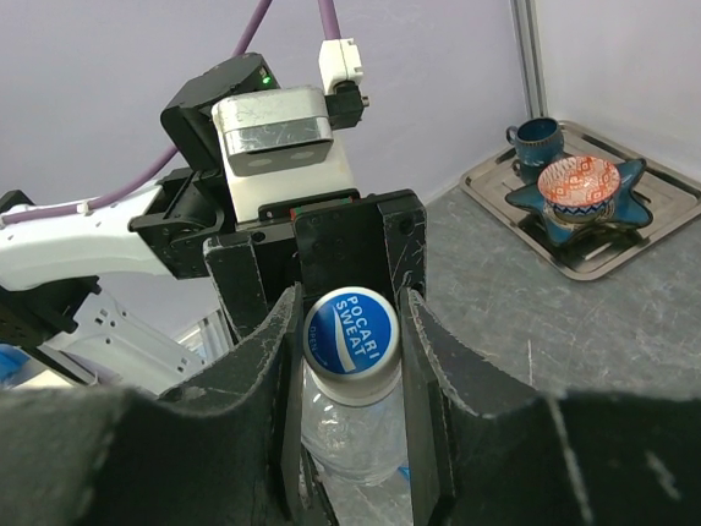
> how far is the white cap @ (352, 327) away from the gripper tips
Measure in millimetres. Roughly is fine.
17 mm
